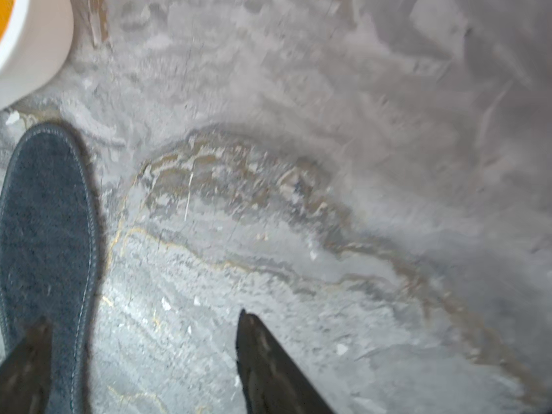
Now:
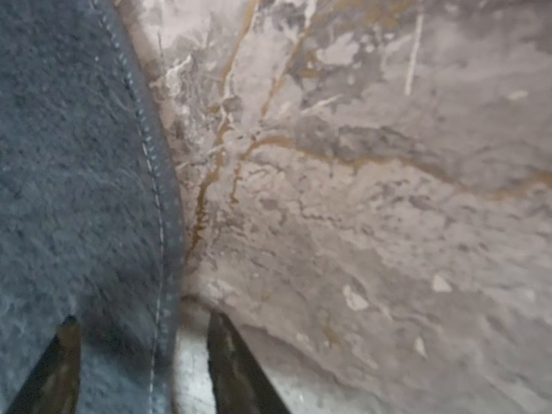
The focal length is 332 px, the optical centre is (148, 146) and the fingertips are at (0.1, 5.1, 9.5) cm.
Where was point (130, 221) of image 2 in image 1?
[78, 253]
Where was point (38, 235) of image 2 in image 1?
[40, 254]
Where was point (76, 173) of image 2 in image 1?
[60, 229]
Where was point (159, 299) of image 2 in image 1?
[85, 290]
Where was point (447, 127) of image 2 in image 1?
[197, 235]
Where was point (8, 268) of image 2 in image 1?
[24, 267]
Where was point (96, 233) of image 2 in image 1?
[64, 257]
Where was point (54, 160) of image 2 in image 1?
[52, 222]
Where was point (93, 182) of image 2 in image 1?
[66, 234]
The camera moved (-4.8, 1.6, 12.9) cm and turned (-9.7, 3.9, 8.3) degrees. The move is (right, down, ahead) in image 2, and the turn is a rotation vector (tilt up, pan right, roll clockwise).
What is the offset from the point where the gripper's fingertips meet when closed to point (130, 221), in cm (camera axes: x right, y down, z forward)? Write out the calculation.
In image 1: (78, 253)
Lens distortion: small
Without the rotation = (78, 253) rotated by (9.7, -3.9, -8.3) degrees = (69, 205)
Disparity in x = 69 − 130 = -61 px
Pixels from centre = 69 − 148 = -79 px
Depth = (focal length × move right − pixels from centre × move ahead) / disparity = (332 × (-4.8) − (-79) × 12.9) / (-61) = (-1593.6 − (-1019.1)) / (-61) = -574.5 / (-61) = 9.4 cm
Right of the camera = (x − centre x) × depth / focal length = (130 − 148) × 9.4 / 332 = -0.5 cm
Down from the camera = (y − centre y) × depth / focal length = (221 − 146) × 9.4 / 332 = 2.1 cm
Offset = (right, down, depth) − fingertips = (-0.5, 2.1, 9.4) − (0.1, 5.1, 9.5) = (-0.6, -3.0, -0.1) cm
Is that point where the fingertips would close? no
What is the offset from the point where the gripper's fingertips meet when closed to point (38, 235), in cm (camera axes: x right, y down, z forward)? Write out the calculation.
In image 1: (40, 254)
Lens distortion: small, but non-square pixels can throw off triangulation
Estimated depth ≈ 9.9 cm
Right of the camera = (x − centre x) × depth / focal length = (38 − 148) × 9.9 / 332 = -3.3 cm
Down from the camera = (y − centre y) × depth / focal length = (235 − 146) × 9.9 / 332 = 2.7 cm
Offset = (right, down, depth) − fingertips = (-3.3, 2.7, 9.9) − (0.1, 5.1, 9.5) = (-3.4, -2.4, 0.4) cm
Is that point where the fingertips would close? no
